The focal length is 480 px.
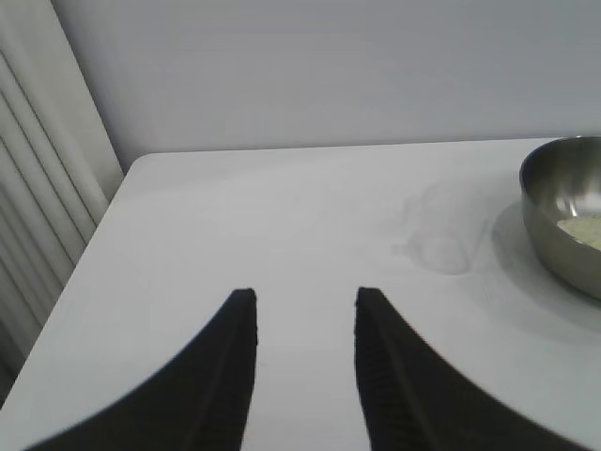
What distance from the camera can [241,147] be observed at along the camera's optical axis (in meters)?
0.71

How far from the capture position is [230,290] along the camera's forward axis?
0.49 meters

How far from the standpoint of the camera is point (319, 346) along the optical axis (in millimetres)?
434

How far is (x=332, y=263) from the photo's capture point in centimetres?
51.5

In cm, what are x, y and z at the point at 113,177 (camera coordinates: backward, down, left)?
(-69.0, -5.1, 27.4)

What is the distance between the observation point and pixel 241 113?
2.211ft

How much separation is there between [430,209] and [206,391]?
0.53 metres

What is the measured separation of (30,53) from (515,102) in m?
0.60

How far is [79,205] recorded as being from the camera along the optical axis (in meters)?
0.62

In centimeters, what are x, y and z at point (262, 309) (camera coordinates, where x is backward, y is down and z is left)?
(-47.0, 9.3, 4.3)

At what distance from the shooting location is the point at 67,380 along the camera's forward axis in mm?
417

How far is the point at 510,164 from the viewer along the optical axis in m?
0.65

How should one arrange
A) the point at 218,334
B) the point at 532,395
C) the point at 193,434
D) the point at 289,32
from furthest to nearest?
the point at 289,32 → the point at 532,395 → the point at 218,334 → the point at 193,434

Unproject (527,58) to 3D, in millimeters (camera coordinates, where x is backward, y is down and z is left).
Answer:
(-624, -197, -282)

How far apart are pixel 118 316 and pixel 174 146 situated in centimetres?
31.1

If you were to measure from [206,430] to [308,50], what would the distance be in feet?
1.96

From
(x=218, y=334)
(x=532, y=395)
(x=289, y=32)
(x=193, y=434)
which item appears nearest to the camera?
(x=193, y=434)

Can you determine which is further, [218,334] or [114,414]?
[218,334]

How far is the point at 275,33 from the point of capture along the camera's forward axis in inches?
23.60

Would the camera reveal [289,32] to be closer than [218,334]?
No

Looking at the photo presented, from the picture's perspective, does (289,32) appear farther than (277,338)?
Yes

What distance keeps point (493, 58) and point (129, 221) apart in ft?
1.64

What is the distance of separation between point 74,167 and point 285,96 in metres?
0.28
